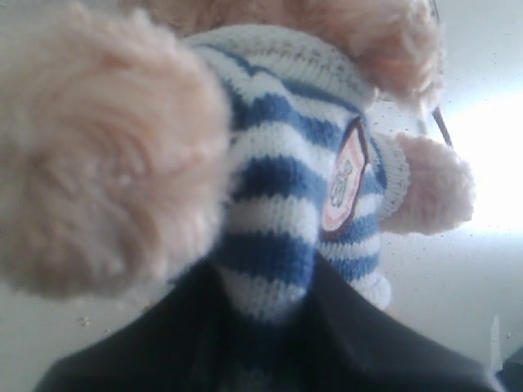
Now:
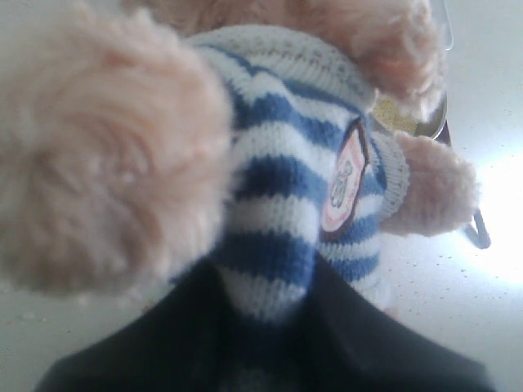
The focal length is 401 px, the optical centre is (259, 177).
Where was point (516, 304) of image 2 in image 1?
[488, 261]
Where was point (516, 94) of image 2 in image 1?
[502, 44]
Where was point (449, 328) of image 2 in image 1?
[423, 288]
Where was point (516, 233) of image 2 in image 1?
[492, 190]
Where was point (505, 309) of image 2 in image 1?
[477, 267]
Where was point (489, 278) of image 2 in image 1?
[464, 236]
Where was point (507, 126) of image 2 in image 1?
[491, 79]
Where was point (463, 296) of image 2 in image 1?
[438, 256]
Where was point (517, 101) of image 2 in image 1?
[503, 52]
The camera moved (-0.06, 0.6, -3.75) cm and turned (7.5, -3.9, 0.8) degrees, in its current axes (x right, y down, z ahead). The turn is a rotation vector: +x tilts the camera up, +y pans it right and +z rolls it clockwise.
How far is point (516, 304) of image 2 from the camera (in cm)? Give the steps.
Same point in image 1: (488, 261)
Lens distortion: small
Without the rotation = (488, 261) rotated by (-7.5, 3.9, -0.8) degrees = (537, 319)
Parallax in x = 537 - 516 = 21 px
Pixels from centre = 537 - 259 = 278 px
Depth = (focal length × move right - pixels from centre × move ahead) / parallax = (401 × (-0.06) - 278 × (-3.75)) / 21 = (-24.06 - (-1042.5)) / 21 = 1018.44 / 21 = 48.5 cm
